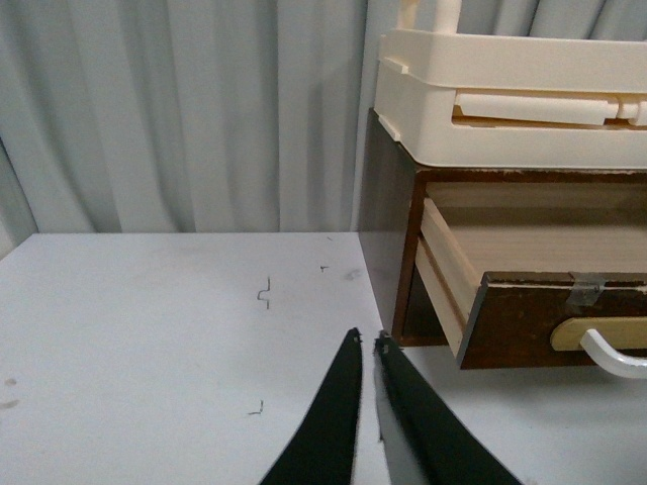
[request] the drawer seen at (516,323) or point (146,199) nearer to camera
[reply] the drawer seen at (516,323)
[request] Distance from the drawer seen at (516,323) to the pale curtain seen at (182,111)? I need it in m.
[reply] 0.515 meters
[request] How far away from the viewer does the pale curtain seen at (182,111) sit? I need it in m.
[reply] 0.574 meters
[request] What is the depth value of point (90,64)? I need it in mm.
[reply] 528 millimeters
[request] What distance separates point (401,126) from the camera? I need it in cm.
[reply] 41.8 centimeters
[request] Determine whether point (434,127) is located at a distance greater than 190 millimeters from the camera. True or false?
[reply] true
